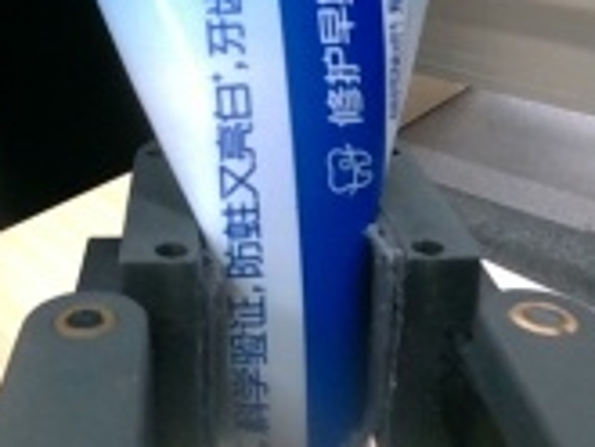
**Question:** What distance separates the spot at <362, 391> from the camera?
**Answer:** 9 cm

**Question:** Depth to the tube located at <283, 81>, please.
**Answer:** 8 cm

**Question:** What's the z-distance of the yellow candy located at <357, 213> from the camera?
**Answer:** Not in the image

